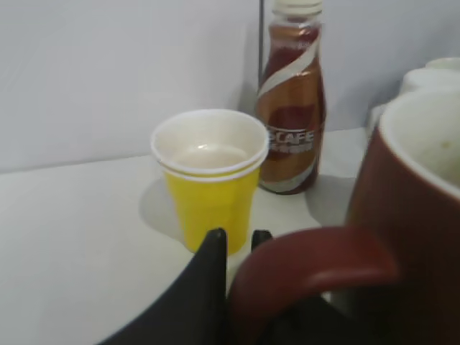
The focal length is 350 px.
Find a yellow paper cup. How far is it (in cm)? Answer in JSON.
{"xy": [210, 180], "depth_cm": 19.6}
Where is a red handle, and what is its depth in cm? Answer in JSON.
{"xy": [316, 262], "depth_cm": 6.9}
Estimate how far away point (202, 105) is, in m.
0.343
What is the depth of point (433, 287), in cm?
6.5
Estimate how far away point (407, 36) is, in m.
0.350
